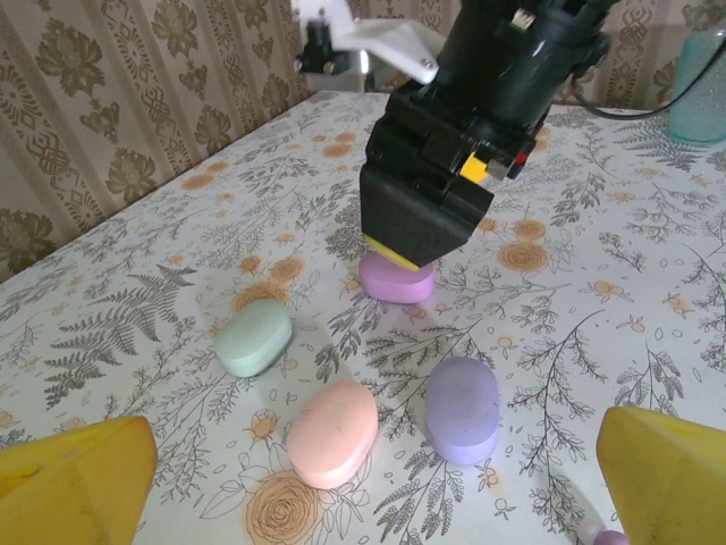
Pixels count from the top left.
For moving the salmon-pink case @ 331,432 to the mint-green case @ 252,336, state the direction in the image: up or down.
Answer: Up.
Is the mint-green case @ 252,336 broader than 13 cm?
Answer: No.
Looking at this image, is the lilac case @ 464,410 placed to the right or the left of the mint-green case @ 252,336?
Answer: Right.
